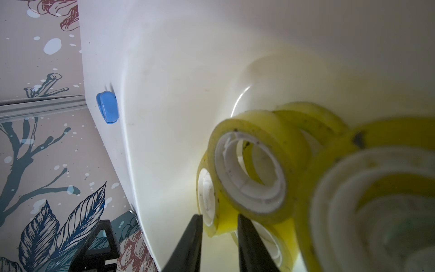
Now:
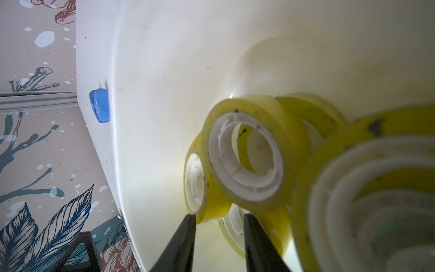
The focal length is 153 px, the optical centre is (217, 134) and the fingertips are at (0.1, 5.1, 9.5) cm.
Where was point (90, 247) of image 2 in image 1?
[109, 234]
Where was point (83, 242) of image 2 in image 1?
[103, 229]
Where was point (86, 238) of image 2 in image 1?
[106, 225]
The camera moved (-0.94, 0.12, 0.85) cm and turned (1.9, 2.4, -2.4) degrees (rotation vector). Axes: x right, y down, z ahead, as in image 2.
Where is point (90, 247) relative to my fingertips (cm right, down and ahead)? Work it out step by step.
In image 1: (109, 234)
Lens distortion: small
Without the rotation = (109, 234) rotated by (-1.9, -2.4, 2.4) degrees = (92, 240)
Shift in y = 240 − 247 = -7 px, too small to triangulate
Depth ≈ 23.6 cm
Right of the camera ≈ -19.8 cm
Down from the camera ≈ 16.4 cm
Offset = (right, down, depth) − fingertips = (-19.8, 16.4, 23.6) − (0.1, 5.1, 9.5) = (-19.9, 11.3, 14.1) cm
If I closed now, would that point be between the fingertips? no
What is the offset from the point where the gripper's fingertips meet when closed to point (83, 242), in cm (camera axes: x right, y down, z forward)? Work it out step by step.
In image 1: (103, 229)
Lens distortion: small
Without the rotation = (103, 229) rotated by (-1.9, -2.4, 2.4) degrees = (86, 234)
Shift in y = 234 − 242 = -8 px, too small to triangulate
Depth ≈ 23.2 cm
Right of the camera ≈ -20.5 cm
Down from the camera ≈ 15.4 cm
Offset = (right, down, depth) − fingertips = (-20.5, 15.4, 23.2) − (0.1, 5.1, 9.5) = (-20.6, 10.3, 13.7) cm
If I closed now, would that point be between the fingertips? no
